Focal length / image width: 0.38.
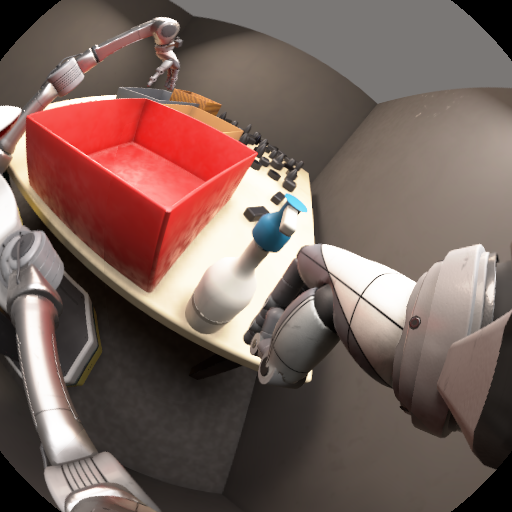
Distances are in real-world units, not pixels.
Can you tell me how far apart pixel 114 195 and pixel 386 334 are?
0.317 metres

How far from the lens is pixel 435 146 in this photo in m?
0.585

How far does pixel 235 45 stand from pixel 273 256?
3181 mm

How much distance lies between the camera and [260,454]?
547 millimetres

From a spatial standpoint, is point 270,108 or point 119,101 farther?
point 270,108

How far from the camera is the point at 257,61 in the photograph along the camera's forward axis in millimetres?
1731

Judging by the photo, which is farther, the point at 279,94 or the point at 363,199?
the point at 279,94

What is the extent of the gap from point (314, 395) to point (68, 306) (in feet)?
3.548

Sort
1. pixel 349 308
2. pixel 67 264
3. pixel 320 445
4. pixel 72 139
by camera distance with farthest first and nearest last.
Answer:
pixel 67 264
pixel 320 445
pixel 72 139
pixel 349 308

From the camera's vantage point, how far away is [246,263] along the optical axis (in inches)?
10.17

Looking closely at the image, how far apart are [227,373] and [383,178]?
5.051ft

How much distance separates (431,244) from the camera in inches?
19.30

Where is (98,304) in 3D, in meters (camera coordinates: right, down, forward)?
(-0.886, 0.273, 0.815)

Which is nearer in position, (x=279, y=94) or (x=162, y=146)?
(x=162, y=146)

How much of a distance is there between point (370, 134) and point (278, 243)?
7.050ft

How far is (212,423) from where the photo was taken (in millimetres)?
743

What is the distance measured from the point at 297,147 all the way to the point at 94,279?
2.799 m

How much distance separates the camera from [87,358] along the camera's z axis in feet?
1.652

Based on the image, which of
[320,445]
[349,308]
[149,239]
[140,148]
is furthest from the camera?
[140,148]

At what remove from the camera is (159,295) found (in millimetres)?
363

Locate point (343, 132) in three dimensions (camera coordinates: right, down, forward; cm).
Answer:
(122.5, -173.0, 214.2)

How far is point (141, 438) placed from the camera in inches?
19.98

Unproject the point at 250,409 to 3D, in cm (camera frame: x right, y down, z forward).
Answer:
(-3.1, 87.7, 86.7)
